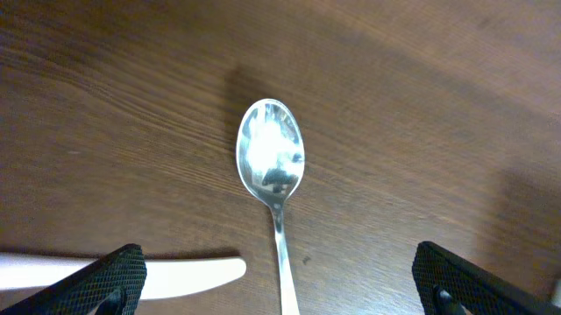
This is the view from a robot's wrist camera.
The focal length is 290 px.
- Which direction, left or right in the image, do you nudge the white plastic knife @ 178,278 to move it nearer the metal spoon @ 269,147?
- Right.
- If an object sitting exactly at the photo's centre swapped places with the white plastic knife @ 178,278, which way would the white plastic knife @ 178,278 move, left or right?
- Right.
